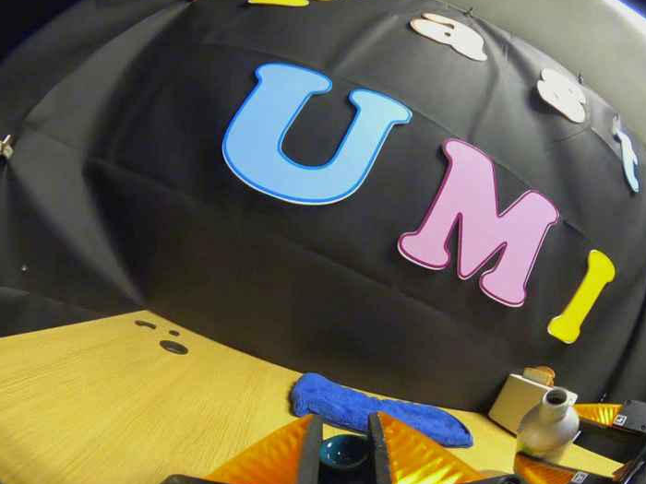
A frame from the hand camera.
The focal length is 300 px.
Relative to the camera, the dark teal teacup lid at (345, 473) sits at a depth of 0.084 m.
Relative to the camera, the spot at pixel (328, 165) sits at a depth of 0.579 m.
Relative to the camera, the spot at pixel (535, 292) sits at a depth of 0.595 m.
Relative to the camera, the spot at pixel (311, 388) sits at a depth of 0.464 m.
Relative to the camera, the spot at pixel (436, 120) sits at a depth of 0.612 m.
Relative to the camera, the spot at pixel (247, 112) sits at a depth of 0.561 m.
From the viewpoint of this photo, the spot at pixel (316, 182) is 0.578 m away.
The spot at pixel (125, 240) is at a depth of 0.581 m.
